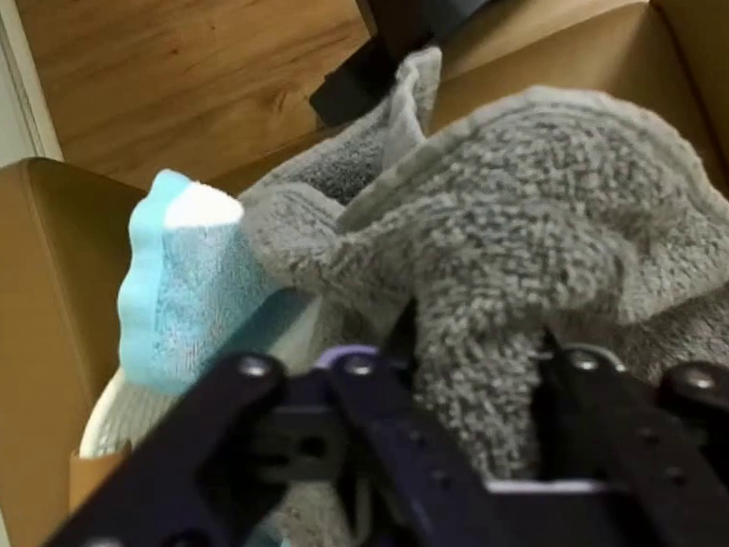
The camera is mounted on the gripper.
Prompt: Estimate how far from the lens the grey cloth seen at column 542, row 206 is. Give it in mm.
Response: 152 millimeters

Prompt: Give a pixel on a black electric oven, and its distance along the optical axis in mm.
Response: I don't see any black electric oven in this image.

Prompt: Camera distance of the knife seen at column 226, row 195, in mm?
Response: This photo doesn't show any knife.

